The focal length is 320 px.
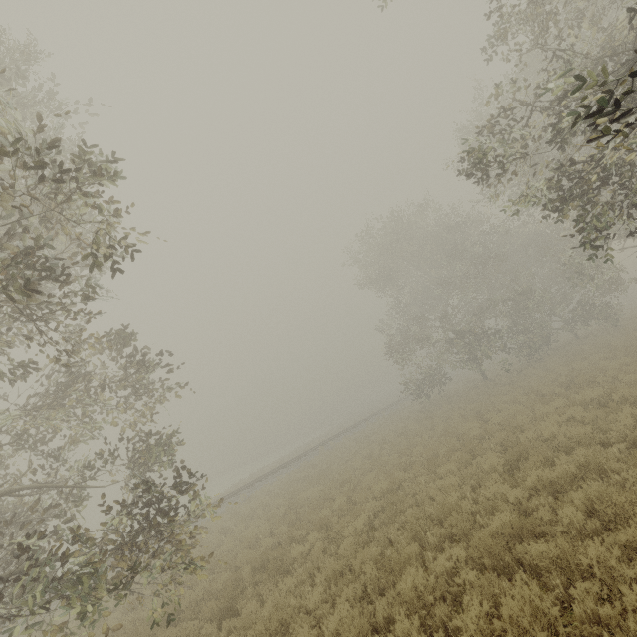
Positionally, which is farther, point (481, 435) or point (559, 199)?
point (481, 435)

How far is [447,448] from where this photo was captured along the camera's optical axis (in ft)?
43.2

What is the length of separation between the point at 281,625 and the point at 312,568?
2.08 m

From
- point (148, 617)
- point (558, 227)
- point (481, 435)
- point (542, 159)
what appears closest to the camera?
point (148, 617)

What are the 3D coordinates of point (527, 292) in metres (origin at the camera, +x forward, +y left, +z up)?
(23.14, -15.15, 1.92)

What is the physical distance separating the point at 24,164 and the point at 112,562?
27.8 ft

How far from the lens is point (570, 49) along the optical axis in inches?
279

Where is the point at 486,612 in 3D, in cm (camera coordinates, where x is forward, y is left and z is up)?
(461, -243, -425)

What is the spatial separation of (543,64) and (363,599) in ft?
81.9

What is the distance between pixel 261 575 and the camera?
30.5 feet

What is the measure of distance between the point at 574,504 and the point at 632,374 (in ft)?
28.0

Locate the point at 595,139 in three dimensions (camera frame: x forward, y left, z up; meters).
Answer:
(3.12, -2.71, 1.75)

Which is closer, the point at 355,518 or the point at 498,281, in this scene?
the point at 355,518

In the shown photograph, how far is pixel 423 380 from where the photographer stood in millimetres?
26812

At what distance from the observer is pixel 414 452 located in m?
14.6

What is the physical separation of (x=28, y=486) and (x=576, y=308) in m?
30.9

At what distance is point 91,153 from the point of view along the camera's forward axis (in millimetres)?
4738

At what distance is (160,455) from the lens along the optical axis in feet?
31.7

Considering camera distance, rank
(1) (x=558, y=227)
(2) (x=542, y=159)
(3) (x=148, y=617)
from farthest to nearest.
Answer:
1. (1) (x=558, y=227)
2. (2) (x=542, y=159)
3. (3) (x=148, y=617)

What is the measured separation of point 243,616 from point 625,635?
686cm

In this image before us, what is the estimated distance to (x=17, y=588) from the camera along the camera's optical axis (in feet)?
18.6

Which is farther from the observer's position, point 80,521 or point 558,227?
point 80,521
